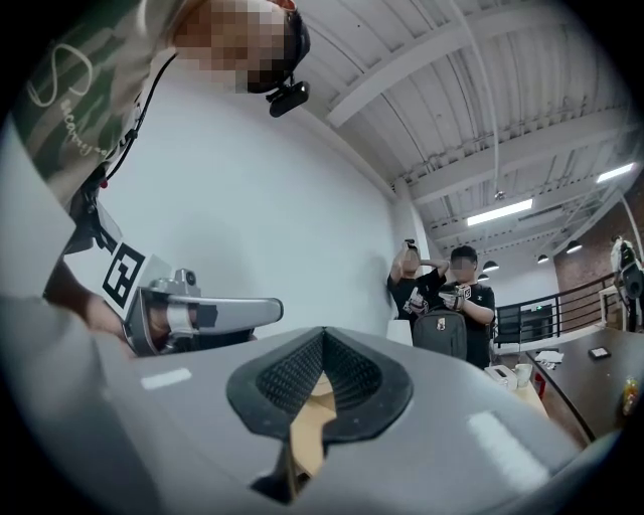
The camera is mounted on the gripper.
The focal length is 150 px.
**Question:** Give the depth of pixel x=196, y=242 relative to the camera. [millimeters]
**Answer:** Approximately 470 millimeters.

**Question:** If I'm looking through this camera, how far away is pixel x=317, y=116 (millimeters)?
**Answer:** I'd say 1016 millimeters.

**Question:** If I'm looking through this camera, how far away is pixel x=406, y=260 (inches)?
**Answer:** Pixel x=406, y=260 sits about 47.6 inches away.

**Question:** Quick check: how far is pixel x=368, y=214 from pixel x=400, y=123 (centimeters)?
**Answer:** About 117.5 centimeters.

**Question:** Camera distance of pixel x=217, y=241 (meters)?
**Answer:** It's 0.527 meters away.

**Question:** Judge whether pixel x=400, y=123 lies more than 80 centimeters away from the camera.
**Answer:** yep

